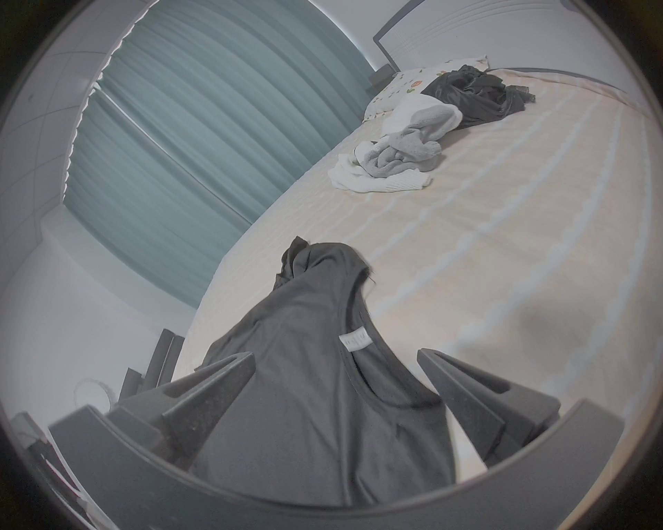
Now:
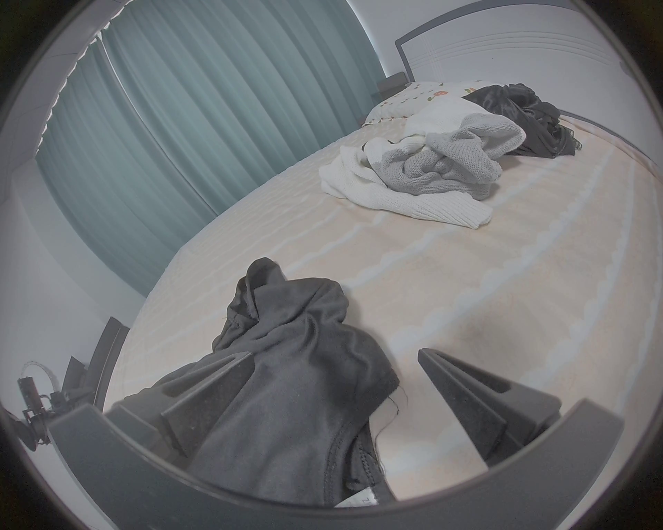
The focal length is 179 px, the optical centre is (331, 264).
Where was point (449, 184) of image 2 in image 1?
[405, 165]
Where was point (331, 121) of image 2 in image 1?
[335, 123]
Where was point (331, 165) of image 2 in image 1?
[335, 168]
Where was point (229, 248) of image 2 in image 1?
[272, 242]
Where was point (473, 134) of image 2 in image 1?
[413, 128]
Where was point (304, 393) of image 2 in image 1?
[328, 288]
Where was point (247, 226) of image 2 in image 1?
[282, 223]
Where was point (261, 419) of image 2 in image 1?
[307, 313]
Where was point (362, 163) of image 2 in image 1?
[353, 163]
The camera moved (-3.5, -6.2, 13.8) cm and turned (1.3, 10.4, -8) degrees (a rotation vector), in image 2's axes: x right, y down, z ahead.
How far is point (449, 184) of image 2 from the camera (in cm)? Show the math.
In image 1: (405, 165)
Lens distortion: too large to triangulate
Depth by eye ≈ 17.7 cm
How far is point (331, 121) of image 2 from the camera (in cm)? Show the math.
In image 1: (335, 123)
Lens distortion: too large to triangulate
Depth by eye ≈ 112.7 cm
